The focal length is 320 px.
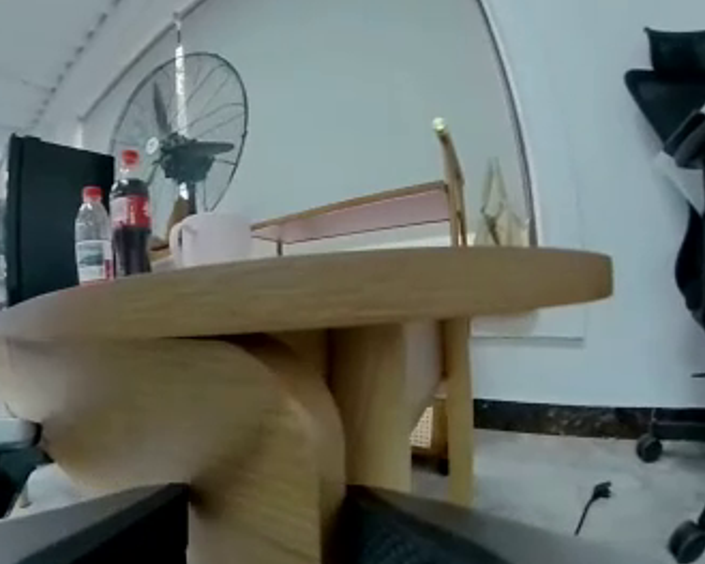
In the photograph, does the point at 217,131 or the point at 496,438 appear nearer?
the point at 496,438

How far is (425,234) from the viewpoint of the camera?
1.227m

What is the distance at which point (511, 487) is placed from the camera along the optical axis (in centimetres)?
63.9

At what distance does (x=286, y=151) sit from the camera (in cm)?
149.8

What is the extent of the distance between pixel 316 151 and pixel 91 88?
2.606 metres

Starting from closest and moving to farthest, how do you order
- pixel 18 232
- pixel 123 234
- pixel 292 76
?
pixel 123 234, pixel 18 232, pixel 292 76

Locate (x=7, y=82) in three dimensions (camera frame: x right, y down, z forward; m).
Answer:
(-3.105, -2.170, 1.841)

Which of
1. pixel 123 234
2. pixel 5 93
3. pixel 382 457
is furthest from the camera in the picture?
pixel 5 93

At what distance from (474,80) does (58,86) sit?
3.720 m

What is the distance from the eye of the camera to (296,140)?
1472 mm

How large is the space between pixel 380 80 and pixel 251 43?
85.1 centimetres

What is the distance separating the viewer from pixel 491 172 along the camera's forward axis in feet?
3.362

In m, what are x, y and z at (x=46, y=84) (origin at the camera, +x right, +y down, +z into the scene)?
(-2.858, -2.178, 2.153)

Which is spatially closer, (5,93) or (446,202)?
(446,202)

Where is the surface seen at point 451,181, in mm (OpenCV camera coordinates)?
(229, -230, 761)

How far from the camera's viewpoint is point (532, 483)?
0.648 metres

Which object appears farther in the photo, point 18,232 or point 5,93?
point 5,93

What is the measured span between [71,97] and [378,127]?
3205 millimetres

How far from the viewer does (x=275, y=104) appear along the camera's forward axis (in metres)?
1.522

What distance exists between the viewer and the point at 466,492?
0.410 meters

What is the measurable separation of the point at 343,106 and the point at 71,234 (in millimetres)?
1190

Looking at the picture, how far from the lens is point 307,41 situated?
4.722ft

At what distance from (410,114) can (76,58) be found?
3.118 metres
